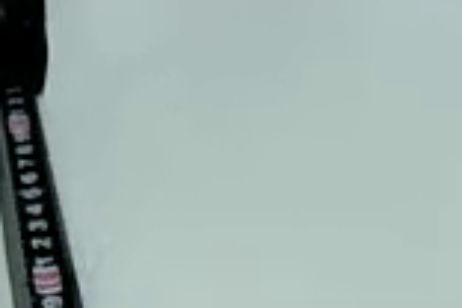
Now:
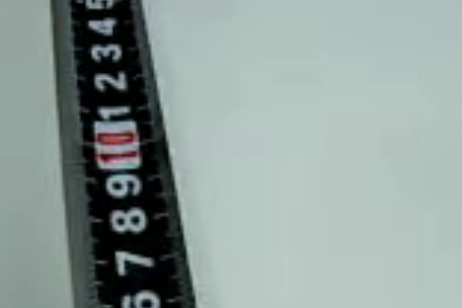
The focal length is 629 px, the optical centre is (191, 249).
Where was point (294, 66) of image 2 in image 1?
[149, 212]
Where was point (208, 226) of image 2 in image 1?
[100, 304]
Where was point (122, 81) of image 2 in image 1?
[48, 222]
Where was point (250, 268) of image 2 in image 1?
out of view
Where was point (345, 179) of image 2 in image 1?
[180, 274]
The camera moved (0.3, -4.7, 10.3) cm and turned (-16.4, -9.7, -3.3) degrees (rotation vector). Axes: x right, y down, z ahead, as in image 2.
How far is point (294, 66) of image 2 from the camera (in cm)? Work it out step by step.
Same point in image 1: (149, 212)
Lens distortion: too large to triangulate
Depth ≈ 16.8 cm
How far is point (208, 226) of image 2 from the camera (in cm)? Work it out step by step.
Same point in image 1: (100, 304)
Lens distortion: small
With the camera's turn undone = (100, 304) rotated by (16.4, 9.7, 3.3) degrees = (209, 120)
Disparity in y = 120 - 226 = -106 px
Pixels from centre = 120 - 249 = -129 px
Depth = (focal length × move down - pixels from centre × move ahead) / disparity = (629 × (-4.7) - (-129) × 10.3) / (-106) = (-2956.3 - (-1328.7)) / (-106) = -1627.6 / (-106) = 15.4 cm
